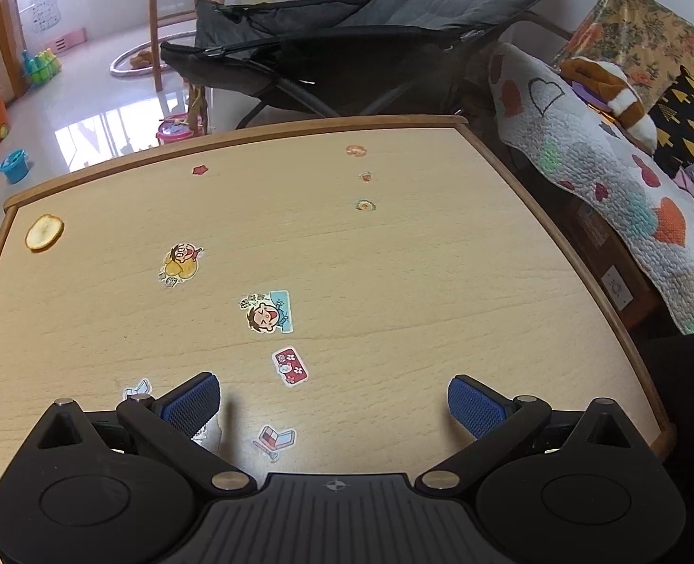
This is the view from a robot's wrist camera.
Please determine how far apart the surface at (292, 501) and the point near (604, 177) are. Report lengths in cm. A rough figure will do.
Around 98 centimetres.
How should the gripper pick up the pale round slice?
Close the fingers gently around its outer edge so it doesn't get crushed or broken.
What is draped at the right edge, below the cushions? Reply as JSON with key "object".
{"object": "quilt with heart patterns"}
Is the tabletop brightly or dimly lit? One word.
Brightly
